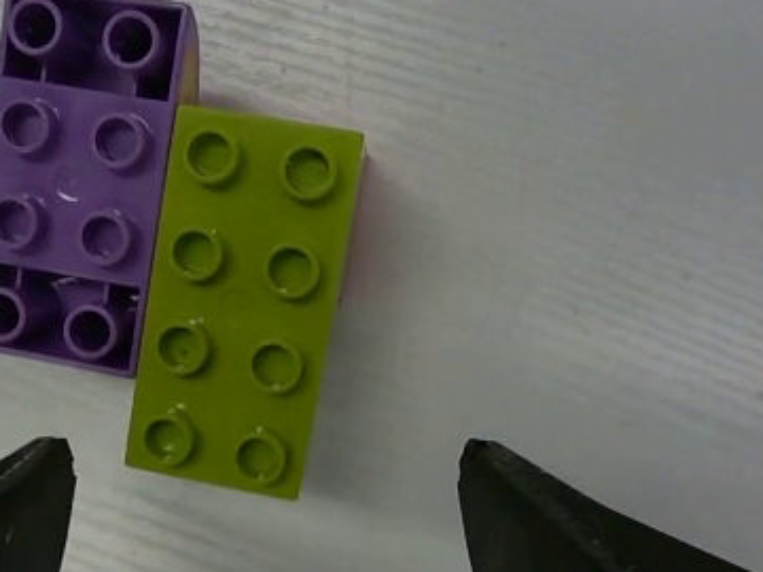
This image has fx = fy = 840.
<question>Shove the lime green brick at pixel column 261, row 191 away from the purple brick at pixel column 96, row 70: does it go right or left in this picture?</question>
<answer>right</answer>
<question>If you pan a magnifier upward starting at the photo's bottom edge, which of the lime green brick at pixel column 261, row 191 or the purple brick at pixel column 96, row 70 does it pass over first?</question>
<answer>the lime green brick</answer>
